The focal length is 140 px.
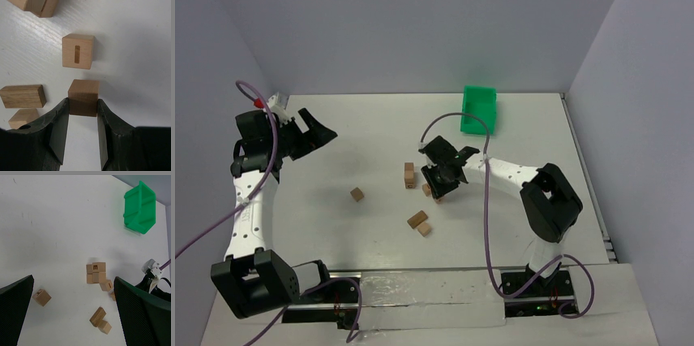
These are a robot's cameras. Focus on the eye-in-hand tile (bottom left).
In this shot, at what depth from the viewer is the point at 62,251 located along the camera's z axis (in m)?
0.410

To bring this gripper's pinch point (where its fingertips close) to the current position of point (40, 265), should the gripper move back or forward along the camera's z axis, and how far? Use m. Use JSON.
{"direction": "forward", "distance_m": 0.217}

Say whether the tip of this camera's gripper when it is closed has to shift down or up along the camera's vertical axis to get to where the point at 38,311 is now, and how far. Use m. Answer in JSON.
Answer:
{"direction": "down", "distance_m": 0.114}

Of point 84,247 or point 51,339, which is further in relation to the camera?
point 84,247

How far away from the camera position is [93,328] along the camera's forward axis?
0.461 metres

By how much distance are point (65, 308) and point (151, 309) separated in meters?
0.361

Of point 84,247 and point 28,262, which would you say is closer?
point 28,262

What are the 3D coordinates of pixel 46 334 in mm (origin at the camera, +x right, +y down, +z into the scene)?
(-104, 197, 362)

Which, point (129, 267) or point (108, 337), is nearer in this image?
point (108, 337)

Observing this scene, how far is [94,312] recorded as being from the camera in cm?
46.8

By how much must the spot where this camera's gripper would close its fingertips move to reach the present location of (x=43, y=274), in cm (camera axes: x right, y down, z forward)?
(-9.9, 2.0, 22.1)

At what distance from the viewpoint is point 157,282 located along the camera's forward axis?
14.45 inches

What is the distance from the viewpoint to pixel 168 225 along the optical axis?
886mm

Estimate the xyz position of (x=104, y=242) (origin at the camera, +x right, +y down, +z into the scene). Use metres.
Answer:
(0.071, -0.068, 0.521)

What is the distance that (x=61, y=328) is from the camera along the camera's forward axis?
389mm

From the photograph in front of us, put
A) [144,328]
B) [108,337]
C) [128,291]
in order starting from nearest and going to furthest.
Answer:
1. [144,328]
2. [128,291]
3. [108,337]

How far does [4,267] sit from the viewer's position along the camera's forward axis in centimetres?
31.3

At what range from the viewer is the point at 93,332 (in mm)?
459

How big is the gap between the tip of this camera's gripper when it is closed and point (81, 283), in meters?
0.299

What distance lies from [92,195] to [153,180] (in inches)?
13.41

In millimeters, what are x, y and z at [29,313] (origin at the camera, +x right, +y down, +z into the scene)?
(-140, 133, 339)

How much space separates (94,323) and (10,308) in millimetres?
395

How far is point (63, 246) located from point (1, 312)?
0.335 metres

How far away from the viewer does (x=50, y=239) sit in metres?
0.389

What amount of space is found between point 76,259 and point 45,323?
205mm

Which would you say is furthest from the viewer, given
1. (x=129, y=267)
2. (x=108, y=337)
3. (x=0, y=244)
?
(x=129, y=267)

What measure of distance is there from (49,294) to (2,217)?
22.5 cm
